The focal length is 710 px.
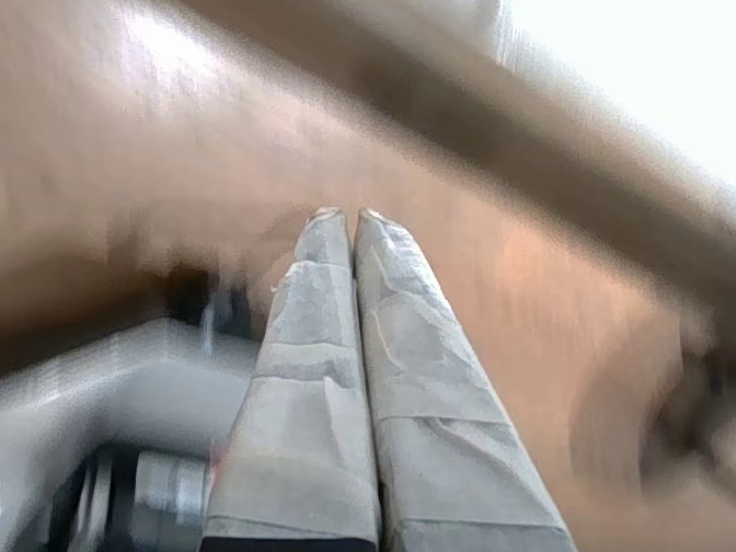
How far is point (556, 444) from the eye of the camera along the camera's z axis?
1.346 metres

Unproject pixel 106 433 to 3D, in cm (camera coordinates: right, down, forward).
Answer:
(-23.8, 14.3, 62.6)

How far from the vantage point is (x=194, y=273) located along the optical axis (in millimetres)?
878

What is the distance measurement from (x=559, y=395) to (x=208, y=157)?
77.7 cm

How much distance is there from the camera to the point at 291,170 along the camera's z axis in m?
0.887

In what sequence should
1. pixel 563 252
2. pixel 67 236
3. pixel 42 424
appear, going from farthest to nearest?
pixel 563 252
pixel 67 236
pixel 42 424

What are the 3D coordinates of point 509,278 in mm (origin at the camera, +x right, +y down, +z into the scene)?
(212, 4, 1125)

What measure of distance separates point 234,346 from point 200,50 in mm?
341

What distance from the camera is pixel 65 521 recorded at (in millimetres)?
628

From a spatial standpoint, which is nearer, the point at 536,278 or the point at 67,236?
the point at 67,236

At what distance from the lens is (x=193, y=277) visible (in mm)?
877

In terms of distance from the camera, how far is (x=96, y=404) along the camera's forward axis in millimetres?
611

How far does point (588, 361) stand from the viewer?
1285 mm

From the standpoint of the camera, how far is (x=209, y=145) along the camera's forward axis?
32.54 inches

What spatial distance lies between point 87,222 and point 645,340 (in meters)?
0.986

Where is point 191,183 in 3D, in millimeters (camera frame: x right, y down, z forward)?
(-212, -110, 835)

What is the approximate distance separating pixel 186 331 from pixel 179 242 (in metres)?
0.234

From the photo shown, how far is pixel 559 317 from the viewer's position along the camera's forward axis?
1207mm

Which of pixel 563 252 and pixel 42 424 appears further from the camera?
pixel 563 252

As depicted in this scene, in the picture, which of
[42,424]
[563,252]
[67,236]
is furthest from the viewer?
[563,252]

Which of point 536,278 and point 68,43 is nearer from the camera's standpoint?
point 68,43

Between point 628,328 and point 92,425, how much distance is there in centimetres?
96.7

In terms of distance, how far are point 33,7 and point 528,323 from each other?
847mm
